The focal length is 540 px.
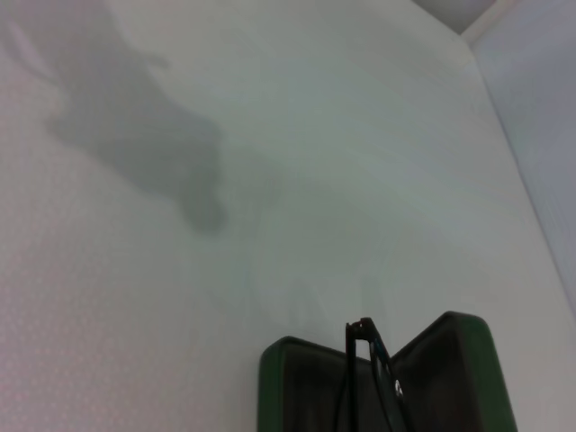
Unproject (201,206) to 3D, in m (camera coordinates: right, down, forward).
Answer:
(-0.049, -0.006, 0.289)

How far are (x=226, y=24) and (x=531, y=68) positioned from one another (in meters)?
0.37

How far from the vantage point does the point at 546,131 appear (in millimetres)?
568

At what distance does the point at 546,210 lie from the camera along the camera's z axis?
541mm

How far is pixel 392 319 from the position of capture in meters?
0.33

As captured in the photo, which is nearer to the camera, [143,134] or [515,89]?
[143,134]

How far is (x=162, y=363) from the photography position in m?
0.23

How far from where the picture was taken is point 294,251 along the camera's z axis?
31.1 cm

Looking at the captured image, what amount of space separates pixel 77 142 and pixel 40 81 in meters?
0.04

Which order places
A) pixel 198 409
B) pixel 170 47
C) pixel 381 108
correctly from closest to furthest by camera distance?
pixel 198 409, pixel 170 47, pixel 381 108

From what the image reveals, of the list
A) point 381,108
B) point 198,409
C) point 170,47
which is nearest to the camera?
point 198,409

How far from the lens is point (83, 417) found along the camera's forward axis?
206 millimetres

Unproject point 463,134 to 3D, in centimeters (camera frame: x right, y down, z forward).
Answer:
(17.0, -8.4, 55.2)

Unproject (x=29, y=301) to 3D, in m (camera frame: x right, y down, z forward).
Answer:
(-0.103, 0.033, 0.215)

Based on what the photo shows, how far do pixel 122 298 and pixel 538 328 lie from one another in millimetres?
334

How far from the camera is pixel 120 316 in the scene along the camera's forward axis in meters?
0.23

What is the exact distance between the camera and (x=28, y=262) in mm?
223

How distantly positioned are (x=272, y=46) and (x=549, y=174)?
0.32 meters

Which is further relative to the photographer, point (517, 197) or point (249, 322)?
point (517, 197)

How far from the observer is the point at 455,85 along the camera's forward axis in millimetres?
608

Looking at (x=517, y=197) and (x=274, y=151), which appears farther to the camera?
(x=517, y=197)

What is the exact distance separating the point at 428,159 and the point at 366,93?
0.08 meters

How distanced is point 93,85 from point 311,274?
155 millimetres
